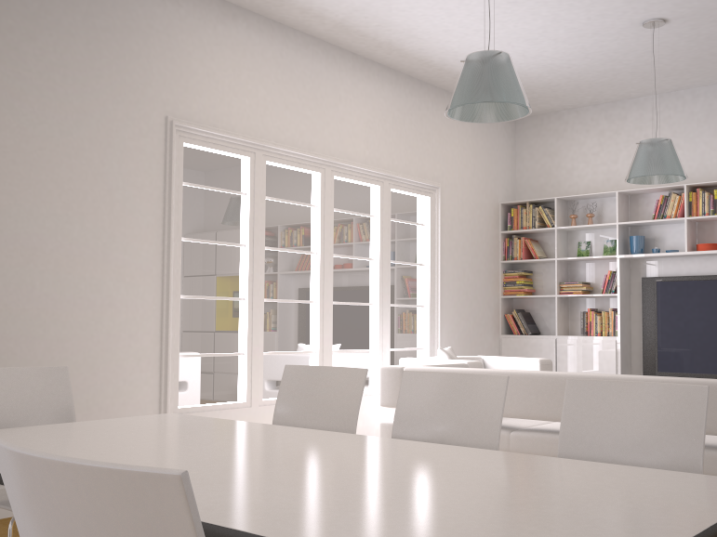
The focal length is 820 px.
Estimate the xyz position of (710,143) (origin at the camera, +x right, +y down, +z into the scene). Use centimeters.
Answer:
(345, -123, 812)

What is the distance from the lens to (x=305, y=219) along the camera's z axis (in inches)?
266

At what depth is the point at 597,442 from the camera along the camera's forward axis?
8.95ft

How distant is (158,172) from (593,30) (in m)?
3.65

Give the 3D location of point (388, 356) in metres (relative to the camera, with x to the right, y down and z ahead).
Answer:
(0.27, 0.80, 7.48)

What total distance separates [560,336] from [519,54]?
300 centimetres

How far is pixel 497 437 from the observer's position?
9.64 feet

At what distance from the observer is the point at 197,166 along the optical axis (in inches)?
232

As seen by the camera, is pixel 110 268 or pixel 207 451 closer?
pixel 207 451

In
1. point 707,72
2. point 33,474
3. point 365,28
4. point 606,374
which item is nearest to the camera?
point 33,474

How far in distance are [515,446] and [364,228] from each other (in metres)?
3.16

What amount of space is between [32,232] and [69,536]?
405cm

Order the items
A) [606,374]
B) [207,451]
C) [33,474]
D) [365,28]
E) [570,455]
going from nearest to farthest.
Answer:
[33,474]
[207,451]
[570,455]
[606,374]
[365,28]

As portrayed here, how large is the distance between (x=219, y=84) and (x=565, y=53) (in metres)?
3.12

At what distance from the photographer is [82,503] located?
3.60 feet

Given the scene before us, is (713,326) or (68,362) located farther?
(713,326)

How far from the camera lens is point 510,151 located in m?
9.38

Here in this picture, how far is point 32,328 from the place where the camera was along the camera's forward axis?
483cm

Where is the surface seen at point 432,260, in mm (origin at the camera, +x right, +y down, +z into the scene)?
(730, -77, 8092)

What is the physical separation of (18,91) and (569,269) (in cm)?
598

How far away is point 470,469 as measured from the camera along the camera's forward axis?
220 centimetres

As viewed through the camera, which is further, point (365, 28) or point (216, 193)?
point (365, 28)

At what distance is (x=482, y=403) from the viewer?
3.05 m
